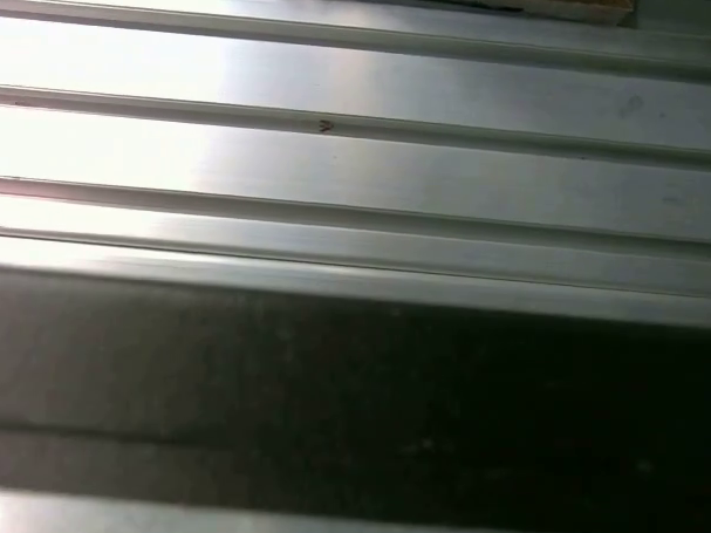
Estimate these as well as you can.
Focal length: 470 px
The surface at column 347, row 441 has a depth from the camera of 0.192 meters.
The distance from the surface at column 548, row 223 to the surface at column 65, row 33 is 0.224 meters.
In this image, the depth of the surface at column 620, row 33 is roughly 0.211 meters.
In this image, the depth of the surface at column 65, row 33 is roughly 0.199 meters.
